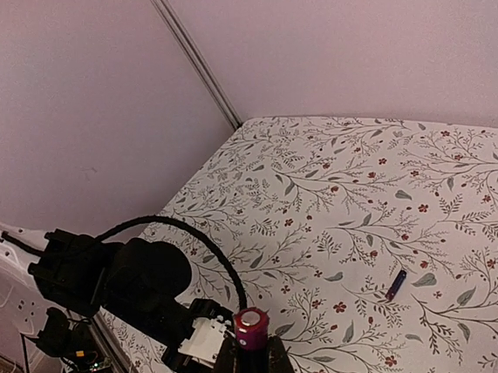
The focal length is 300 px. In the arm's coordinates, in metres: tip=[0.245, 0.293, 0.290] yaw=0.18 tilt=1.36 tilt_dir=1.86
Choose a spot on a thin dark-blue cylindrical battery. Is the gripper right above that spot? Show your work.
Thin dark-blue cylindrical battery: pixel (250, 334)
Going straight down, the gripper lands at: (252, 348)
Error right in the image ≈ 0.007 m
Error up in the image ≈ -0.002 m
Image right, in the arm's axes = (cos(yaw), sin(yaw)) = (cos(0.18), sin(0.18)) = (0.984, 0.179)
Image up, in the arm's axes = (-sin(yaw), cos(yaw)) = (-0.179, 0.984)
Move = error right × image right + error up × image up = 0.007 × (0.984, 0.179) + (-0.002) × (-0.179, 0.984) = (0.007, -0.001) m
Goal = tip + move = (0.245, 0.293) + (0.007, -0.001) = (0.252, 0.292) m
Distance to move = √(0.007² + (-0.001)²) = 0.007 m
Lined up (within 0.02 m)? 0.007 < 0.02, so yes
